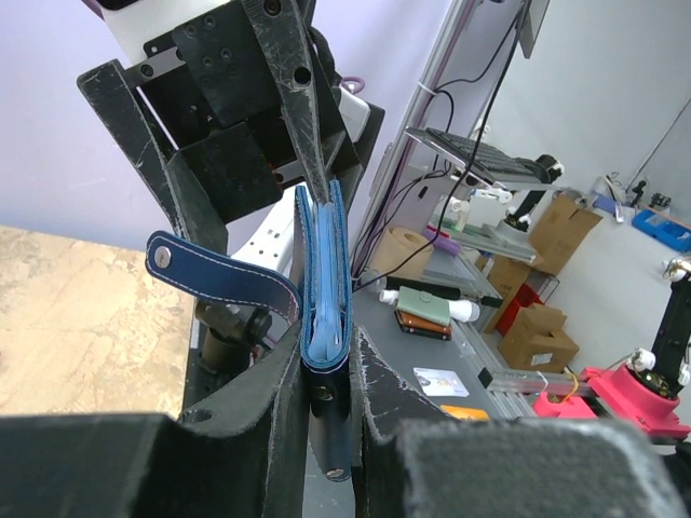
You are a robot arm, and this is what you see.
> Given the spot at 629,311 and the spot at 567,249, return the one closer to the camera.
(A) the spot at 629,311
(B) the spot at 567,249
A
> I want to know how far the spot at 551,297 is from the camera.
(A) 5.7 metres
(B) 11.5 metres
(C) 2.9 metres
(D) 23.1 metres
C
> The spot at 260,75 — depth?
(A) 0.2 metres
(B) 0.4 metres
A
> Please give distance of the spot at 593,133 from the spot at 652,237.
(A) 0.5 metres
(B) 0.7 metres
B
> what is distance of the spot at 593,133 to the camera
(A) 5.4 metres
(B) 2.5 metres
B
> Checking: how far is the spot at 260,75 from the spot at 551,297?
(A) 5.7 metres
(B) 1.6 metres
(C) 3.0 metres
C
